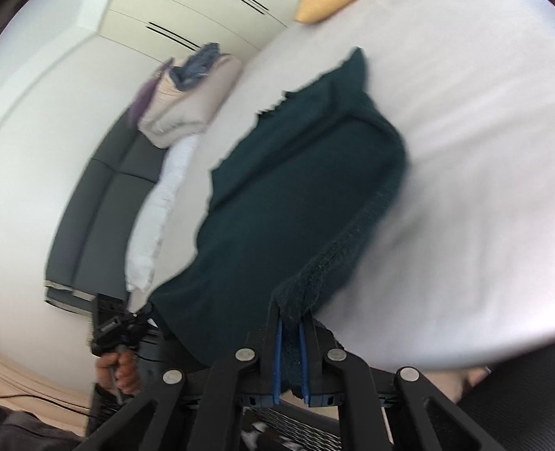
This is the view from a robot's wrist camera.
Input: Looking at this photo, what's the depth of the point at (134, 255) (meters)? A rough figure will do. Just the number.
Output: 1.06
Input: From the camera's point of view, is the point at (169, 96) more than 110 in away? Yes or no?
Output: no
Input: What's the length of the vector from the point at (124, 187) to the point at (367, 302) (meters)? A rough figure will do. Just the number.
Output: 1.65
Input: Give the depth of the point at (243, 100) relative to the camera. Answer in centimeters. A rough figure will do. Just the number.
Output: 83
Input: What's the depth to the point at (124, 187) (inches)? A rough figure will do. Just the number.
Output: 53
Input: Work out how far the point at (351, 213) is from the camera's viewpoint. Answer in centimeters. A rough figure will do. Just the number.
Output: 20
